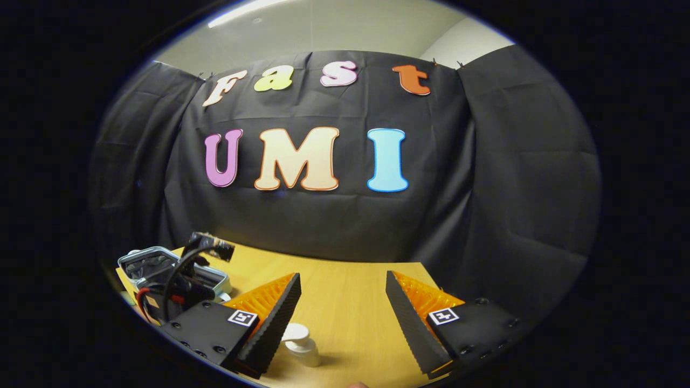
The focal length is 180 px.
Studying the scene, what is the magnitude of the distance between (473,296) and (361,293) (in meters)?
0.685

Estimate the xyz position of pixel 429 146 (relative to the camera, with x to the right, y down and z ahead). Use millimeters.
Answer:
(427, -300, 760)

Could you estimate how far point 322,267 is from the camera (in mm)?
706

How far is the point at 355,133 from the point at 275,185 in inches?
18.40

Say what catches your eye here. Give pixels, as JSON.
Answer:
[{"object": "bottle", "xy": [301, 342]}, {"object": "open suitcase", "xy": [145, 264]}]

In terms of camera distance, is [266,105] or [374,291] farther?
[266,105]

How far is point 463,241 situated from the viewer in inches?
31.31

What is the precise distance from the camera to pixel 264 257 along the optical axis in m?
0.712

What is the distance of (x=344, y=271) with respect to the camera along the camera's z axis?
26.95 inches

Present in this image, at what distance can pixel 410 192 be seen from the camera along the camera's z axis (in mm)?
767

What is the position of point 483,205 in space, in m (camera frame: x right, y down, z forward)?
(0.719, 0.040, 0.683)

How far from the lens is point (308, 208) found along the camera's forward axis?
0.772 metres

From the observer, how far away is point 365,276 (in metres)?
0.651

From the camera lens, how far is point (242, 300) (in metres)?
0.085

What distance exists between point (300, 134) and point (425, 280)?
946mm

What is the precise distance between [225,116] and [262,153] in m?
0.445

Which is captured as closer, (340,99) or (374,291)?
(374,291)
